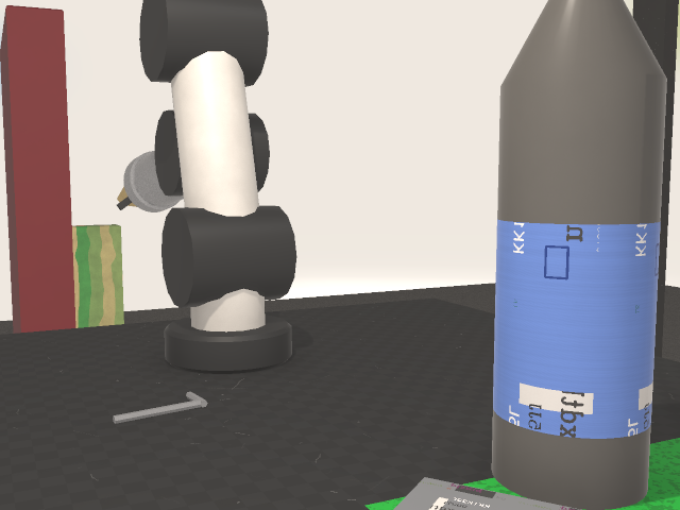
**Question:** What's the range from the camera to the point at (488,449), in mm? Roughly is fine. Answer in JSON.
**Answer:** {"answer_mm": 486}

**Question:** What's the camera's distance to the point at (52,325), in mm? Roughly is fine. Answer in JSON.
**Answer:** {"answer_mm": 1752}

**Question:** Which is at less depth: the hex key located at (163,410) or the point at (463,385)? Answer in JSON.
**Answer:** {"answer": "hex key located at (163,410)"}

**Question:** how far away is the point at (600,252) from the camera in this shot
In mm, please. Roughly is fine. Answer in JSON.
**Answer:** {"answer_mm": 385}

